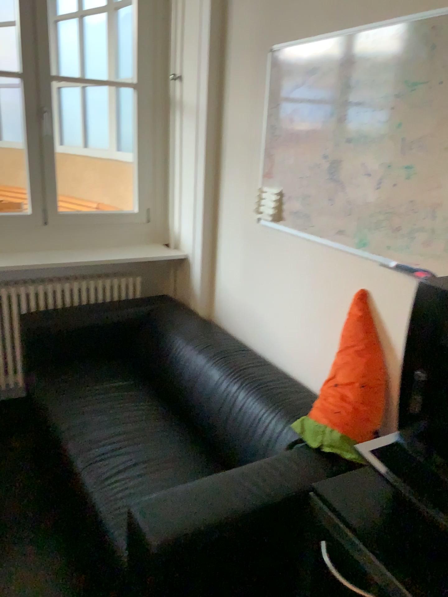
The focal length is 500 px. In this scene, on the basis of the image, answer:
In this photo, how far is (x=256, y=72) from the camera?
7.09 ft

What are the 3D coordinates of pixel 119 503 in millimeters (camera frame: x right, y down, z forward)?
(-338, 688, 1613)

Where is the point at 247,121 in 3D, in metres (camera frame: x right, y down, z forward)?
(0.11, -0.78, 2.26)

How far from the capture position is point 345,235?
173 cm

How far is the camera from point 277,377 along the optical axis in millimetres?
1983

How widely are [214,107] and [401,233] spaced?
134 cm

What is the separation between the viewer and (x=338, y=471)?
1.40 m

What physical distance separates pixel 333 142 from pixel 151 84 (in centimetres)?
198

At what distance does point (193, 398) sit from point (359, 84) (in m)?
1.42

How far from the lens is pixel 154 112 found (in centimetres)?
332

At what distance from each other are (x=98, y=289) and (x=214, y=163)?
101 cm

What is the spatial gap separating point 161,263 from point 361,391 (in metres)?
1.80

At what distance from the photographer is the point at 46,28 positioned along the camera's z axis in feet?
8.41

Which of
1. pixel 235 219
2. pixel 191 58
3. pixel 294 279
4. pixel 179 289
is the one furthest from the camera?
pixel 179 289

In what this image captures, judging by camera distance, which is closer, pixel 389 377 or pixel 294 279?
pixel 389 377

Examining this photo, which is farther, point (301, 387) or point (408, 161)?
point (301, 387)

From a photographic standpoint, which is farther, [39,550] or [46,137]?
[46,137]

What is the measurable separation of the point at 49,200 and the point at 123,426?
4.74ft

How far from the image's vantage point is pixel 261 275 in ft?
7.49

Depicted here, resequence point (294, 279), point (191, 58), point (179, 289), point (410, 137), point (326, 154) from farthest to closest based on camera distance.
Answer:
1. point (179, 289)
2. point (191, 58)
3. point (294, 279)
4. point (326, 154)
5. point (410, 137)

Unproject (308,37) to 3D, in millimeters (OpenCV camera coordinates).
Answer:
(311, -934, 1822)

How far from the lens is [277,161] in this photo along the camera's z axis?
206 centimetres

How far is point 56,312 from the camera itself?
8.89 ft
